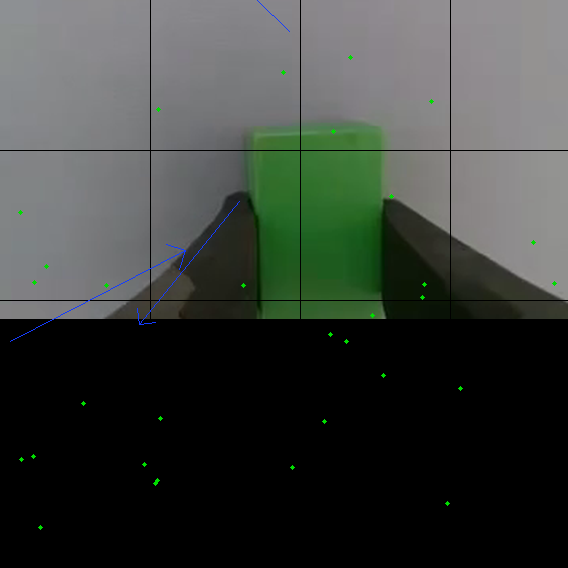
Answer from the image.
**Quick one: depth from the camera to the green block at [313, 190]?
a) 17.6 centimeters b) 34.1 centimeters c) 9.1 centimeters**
c) 9.1 centimeters

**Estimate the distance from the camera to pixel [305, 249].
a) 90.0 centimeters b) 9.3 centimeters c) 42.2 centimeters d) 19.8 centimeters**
b) 9.3 centimeters

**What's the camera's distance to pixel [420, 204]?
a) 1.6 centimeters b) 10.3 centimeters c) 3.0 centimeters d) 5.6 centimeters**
b) 10.3 centimeters

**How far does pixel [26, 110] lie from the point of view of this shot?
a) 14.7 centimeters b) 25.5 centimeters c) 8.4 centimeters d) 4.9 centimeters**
c) 8.4 centimeters

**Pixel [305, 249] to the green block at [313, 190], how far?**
1.1 centimeters

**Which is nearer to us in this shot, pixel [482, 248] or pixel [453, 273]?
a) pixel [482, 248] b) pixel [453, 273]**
b) pixel [453, 273]

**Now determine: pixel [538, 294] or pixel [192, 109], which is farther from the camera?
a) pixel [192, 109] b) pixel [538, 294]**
a) pixel [192, 109]

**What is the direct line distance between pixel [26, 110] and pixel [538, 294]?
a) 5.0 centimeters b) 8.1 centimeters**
b) 8.1 centimeters

